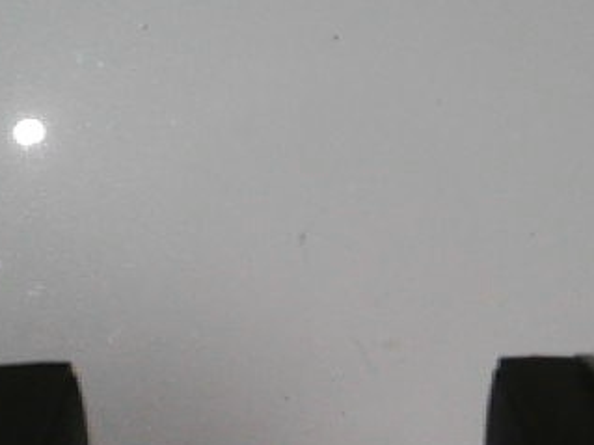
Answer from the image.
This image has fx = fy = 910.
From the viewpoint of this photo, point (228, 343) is 397 millimetres away.
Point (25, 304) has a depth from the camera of 397 millimetres.
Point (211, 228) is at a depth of 421 millimetres.
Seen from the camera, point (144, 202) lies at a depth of 423 millimetres.
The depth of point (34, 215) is 416 millimetres.
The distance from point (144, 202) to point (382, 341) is 126 millimetres.
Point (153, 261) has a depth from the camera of 411 millimetres.
